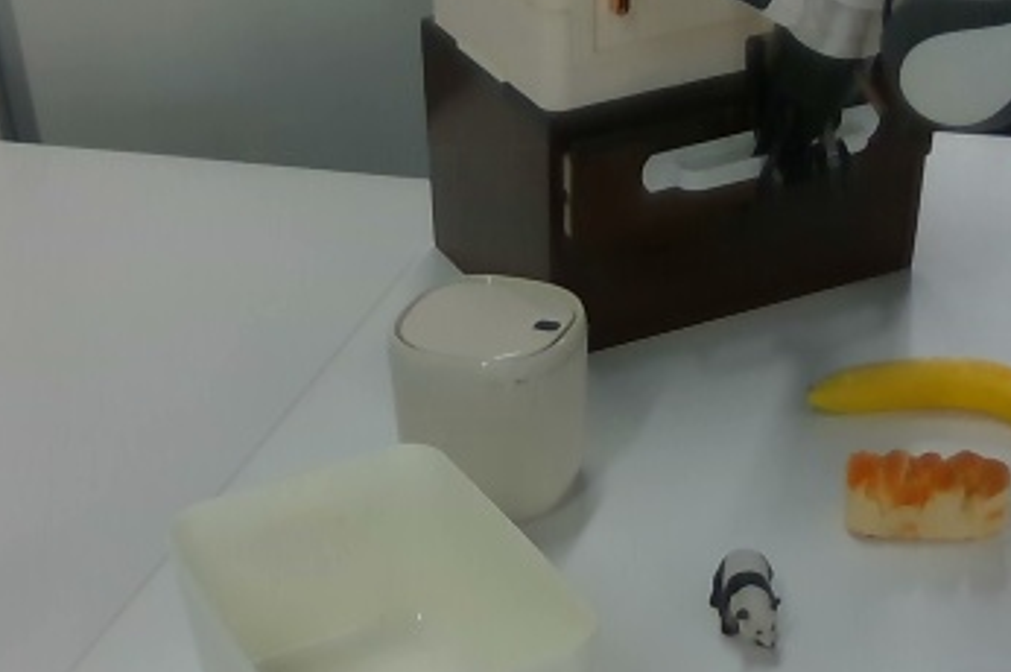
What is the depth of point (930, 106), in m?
1.09
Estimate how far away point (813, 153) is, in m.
1.30
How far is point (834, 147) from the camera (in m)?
1.29
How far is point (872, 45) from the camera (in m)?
1.21
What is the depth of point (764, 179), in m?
1.38
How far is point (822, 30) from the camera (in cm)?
119.8
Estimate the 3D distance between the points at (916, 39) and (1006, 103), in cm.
6.8
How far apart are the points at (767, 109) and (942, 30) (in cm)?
27.9
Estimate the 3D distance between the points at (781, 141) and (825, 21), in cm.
14.4
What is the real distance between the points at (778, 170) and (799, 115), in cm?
6.8
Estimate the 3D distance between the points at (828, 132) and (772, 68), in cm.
6.4
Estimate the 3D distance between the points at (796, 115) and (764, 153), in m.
0.09
